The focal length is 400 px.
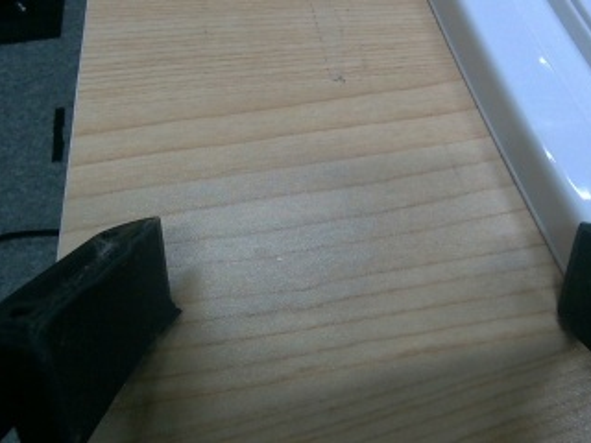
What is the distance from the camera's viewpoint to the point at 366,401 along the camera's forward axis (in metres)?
0.090

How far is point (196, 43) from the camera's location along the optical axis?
0.139 metres

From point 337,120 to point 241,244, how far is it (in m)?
0.048

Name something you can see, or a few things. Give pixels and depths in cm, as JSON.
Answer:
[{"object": "white lid", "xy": [584, 102], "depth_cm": 11.1}]

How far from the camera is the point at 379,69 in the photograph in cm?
13.0

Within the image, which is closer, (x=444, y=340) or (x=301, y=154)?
(x=444, y=340)

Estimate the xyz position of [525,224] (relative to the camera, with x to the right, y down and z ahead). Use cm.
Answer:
(6.3, 0.1, 10.5)

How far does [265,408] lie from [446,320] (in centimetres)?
4.8

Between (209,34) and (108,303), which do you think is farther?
(209,34)

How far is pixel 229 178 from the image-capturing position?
117 mm

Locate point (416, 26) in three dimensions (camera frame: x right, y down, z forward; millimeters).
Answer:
(43, -68, 137)

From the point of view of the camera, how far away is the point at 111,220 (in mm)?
113

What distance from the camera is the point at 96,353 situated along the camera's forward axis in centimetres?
6.7

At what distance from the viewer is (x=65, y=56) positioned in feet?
3.265

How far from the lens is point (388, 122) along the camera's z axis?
0.121 m

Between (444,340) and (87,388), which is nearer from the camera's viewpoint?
(87,388)

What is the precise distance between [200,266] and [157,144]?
1.63 inches
